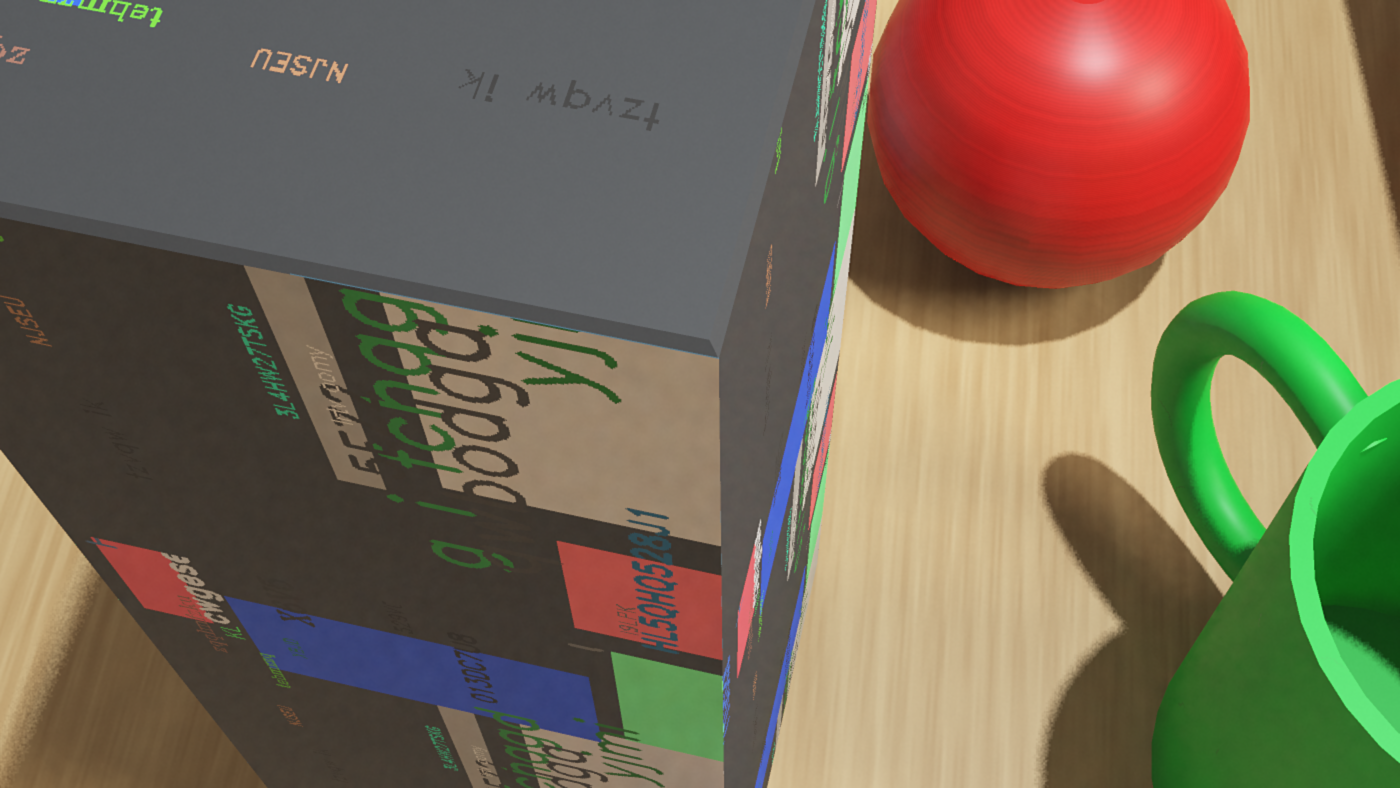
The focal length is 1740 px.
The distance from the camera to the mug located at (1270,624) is 23.3 centimetres.
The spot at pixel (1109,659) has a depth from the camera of 30.9 centimetres.
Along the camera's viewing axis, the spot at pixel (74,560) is 32.1 centimetres out.
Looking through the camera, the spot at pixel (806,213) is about 15.4 centimetres away.
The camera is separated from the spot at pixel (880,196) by 35.9 centimetres.
